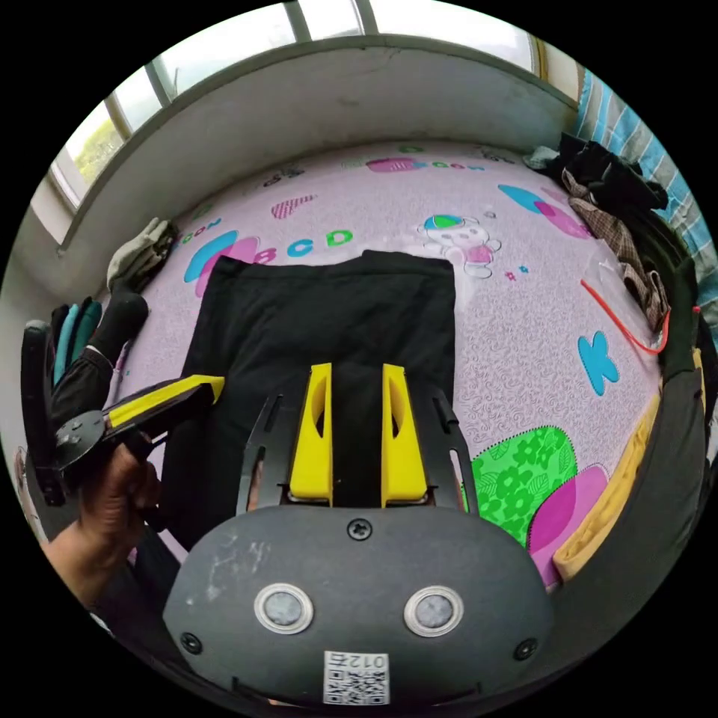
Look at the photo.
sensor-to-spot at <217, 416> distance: 8.1 in
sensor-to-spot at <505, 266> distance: 9.7 in
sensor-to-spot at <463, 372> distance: 8.0 in
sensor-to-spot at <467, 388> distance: 7.7 in
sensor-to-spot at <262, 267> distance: 11.0 in
